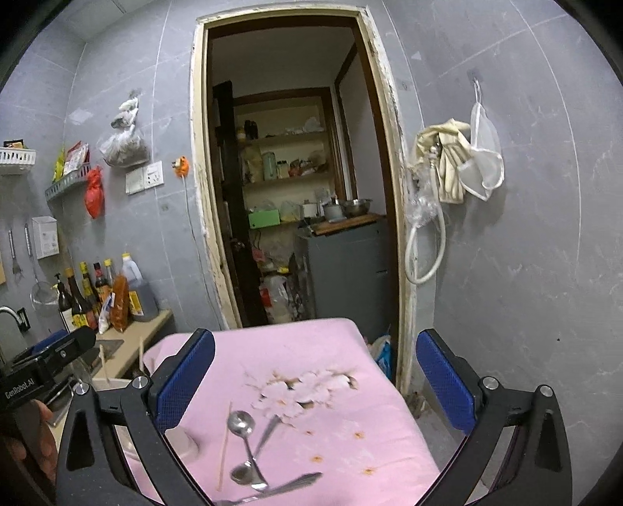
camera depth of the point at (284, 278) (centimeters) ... 184
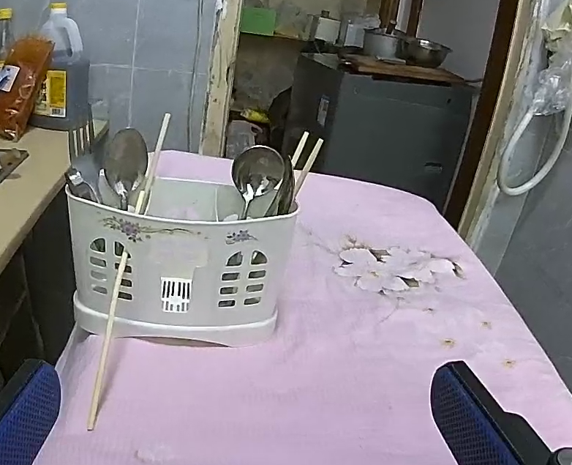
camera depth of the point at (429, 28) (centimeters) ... 169
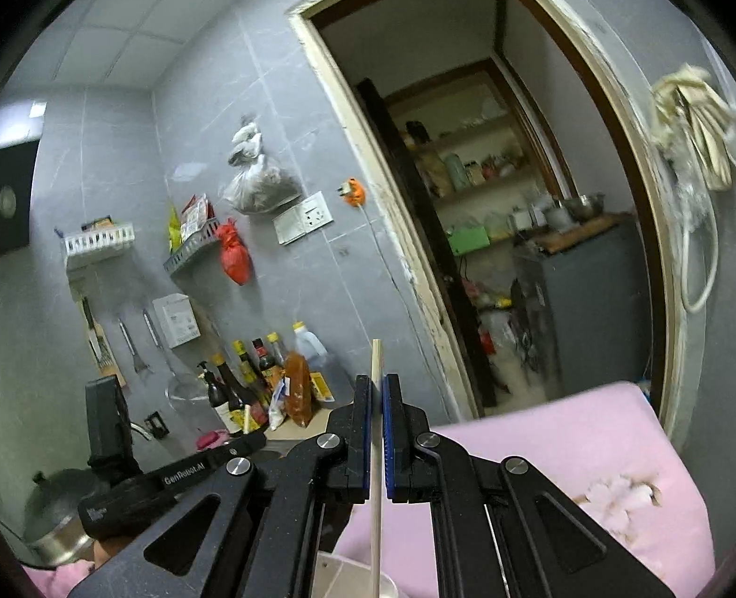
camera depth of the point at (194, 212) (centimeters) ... 77
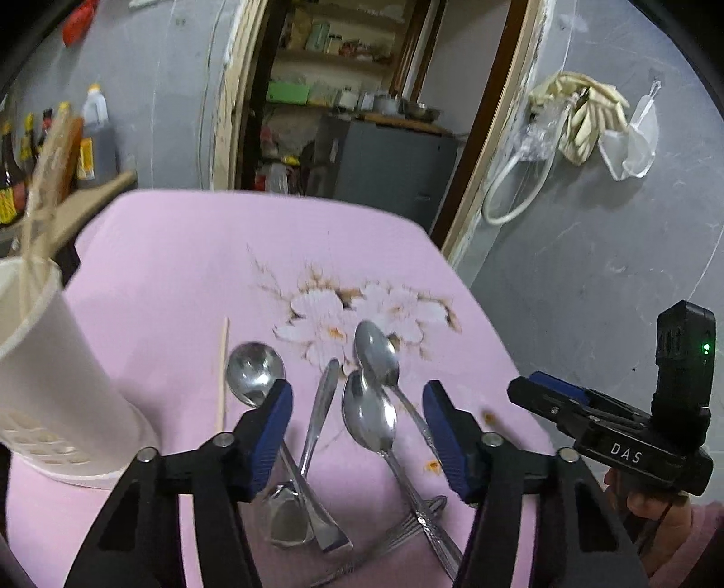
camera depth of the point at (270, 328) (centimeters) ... 23
